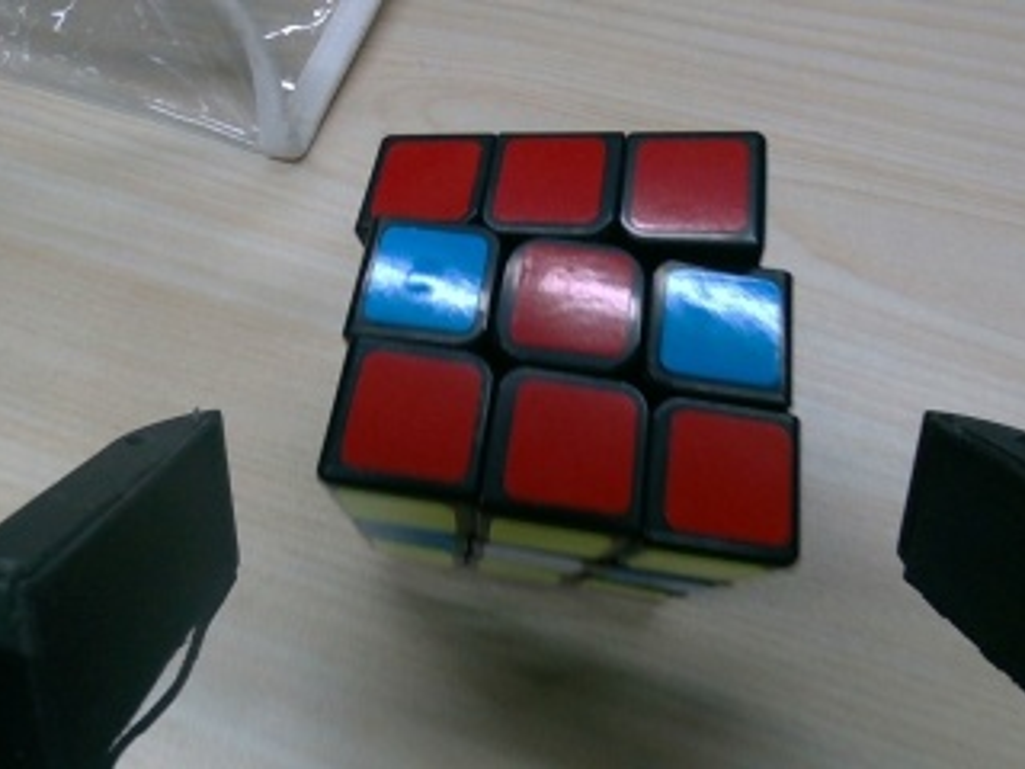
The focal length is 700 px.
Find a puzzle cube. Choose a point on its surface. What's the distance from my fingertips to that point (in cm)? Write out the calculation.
Where the fingertips would meet: pixel (559, 424), depth ≈ 11.2 cm
Puzzle cube: pixel (565, 344), depth ≈ 8.7 cm
Forward = object depth - fingertip depth = 8.7 - 11.2 = -2.5 cm
Right of the fingertips ≈ -0.1 cm
Down from the fingertips ≈ -1.1 cm
Total distance = √(forward² + right² + down²) = √((-2.5)² + (-0.1)² + (-1.1)²) = 2.7 cm
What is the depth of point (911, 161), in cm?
17.1
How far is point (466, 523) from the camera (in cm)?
9.0
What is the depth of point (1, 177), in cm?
17.9
